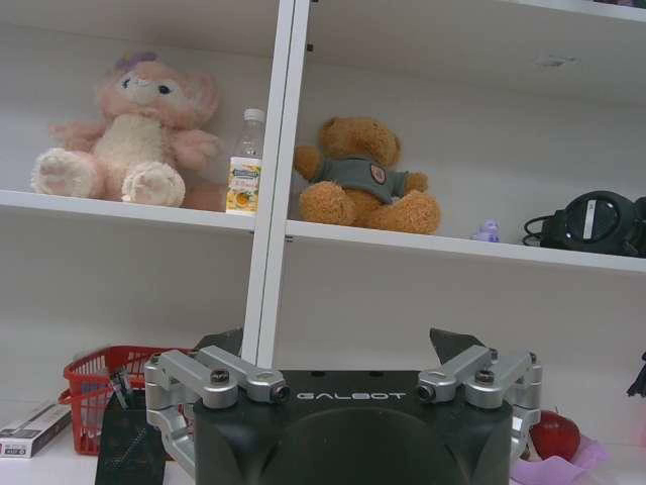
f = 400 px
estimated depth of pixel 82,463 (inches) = 20
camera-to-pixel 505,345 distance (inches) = 30
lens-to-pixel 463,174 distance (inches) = 30
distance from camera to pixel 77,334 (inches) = 28
